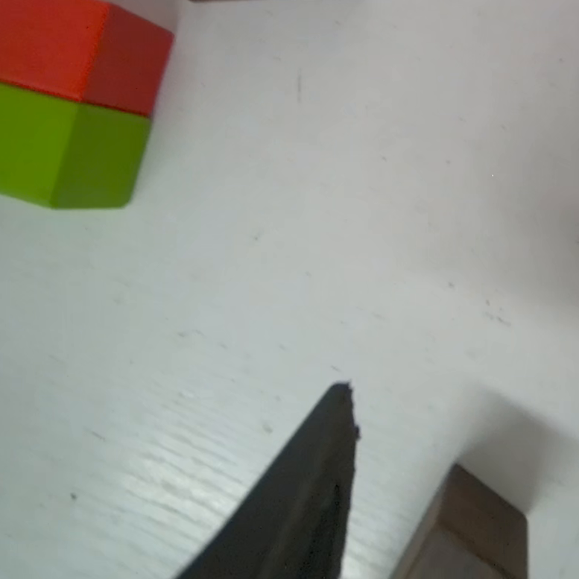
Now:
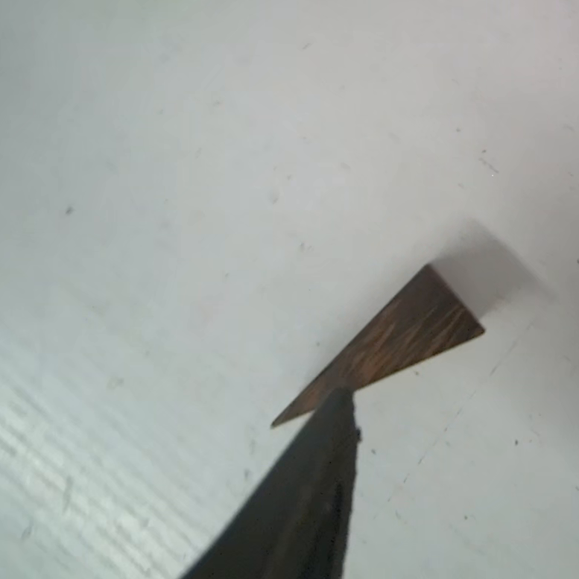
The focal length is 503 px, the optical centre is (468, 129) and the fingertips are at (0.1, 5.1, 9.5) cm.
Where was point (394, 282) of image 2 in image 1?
[421, 493]
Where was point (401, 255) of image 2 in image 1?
[422, 459]
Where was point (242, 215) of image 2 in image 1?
[241, 457]
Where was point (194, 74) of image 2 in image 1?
[150, 310]
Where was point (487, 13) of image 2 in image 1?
[449, 124]
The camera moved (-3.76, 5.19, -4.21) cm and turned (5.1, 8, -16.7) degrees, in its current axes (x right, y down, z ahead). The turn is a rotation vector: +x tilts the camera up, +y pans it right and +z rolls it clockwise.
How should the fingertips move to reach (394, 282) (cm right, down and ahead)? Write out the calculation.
Same point in image 1: (421, 493)
Lens distortion: small
Without the rotation = (421, 493) rotated by (-5.1, -8, 16.7) degrees = (221, 538)
Disparity in y = 538 - 282 = 256 px
Pixels from centre = 538 - 129 = 409 px
Depth = (focal length * move down - pixels from centre * move ahead) / disparity = (503 * 5.19 - 409 * (-4.21)) / 256 = (2610.57 - (-1721.89)) / 256 = 4332.46 / 256 = 16.9 cm
Right of the camera: about -2.5 cm
Down from the camera: about 4.8 cm
Offset = (right, down, depth) - fingertips = (-2.5, 4.8, 16.9) - (0.1, 5.1, 9.5) = (-2.6, -0.3, 7.4) cm
Between the fingers? no
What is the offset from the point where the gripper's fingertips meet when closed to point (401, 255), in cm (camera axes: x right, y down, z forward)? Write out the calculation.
Same point in image 1: (422, 459)
Lens distortion: small
Without the rotation = (422, 459) rotated by (-5.1, -8, 16.7) degrees = (234, 500)
Disparity in y = 500 - 255 = 245 px
Pixels from centre = 500 - 129 = 371 px
Depth = (focal length * move down - pixels from centre * move ahead) / disparity = (503 * 5.19 - 371 * (-4.21)) / 245 = (2610.57 - (-1561.91)) / 245 = 4172.48 / 245 = 17.0 cm
Right of the camera: about -2.3 cm
Down from the camera: about 4.0 cm
Offset = (right, down, depth) - fingertips = (-2.3, 4.0, 17.0) - (0.1, 5.1, 9.5) = (-2.4, -1.1, 7.5) cm
Between the fingers? no
